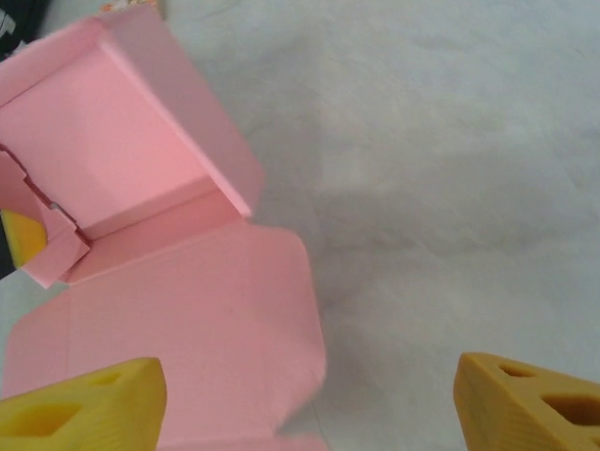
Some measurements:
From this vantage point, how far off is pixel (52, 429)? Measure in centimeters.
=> Roughly 7.3 cm from the viewpoint.
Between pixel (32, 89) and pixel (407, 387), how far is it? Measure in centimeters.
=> ~25.4 cm
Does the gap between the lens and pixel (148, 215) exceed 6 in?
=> Yes.
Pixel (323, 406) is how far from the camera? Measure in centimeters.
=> It's 22.7 cm away.
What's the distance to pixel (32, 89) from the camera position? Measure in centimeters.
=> Estimated at 20.7 cm.
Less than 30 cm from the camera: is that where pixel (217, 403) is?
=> Yes.
